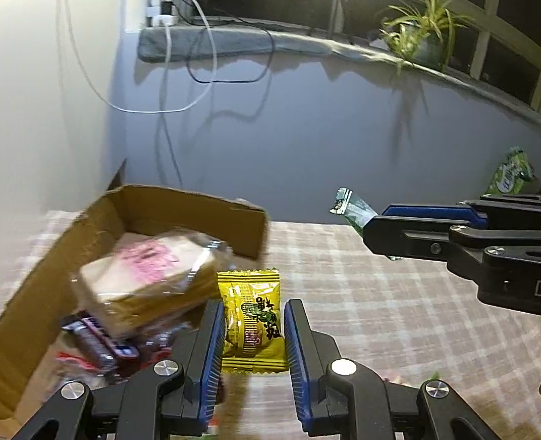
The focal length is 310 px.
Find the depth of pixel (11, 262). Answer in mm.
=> 268 mm
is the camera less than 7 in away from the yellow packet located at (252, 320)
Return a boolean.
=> true
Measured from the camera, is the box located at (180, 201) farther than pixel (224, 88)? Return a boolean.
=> false
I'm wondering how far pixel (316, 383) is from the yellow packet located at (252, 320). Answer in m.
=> 0.047 m
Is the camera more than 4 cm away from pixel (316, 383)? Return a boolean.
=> true
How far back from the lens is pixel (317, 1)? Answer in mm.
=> 1141 mm
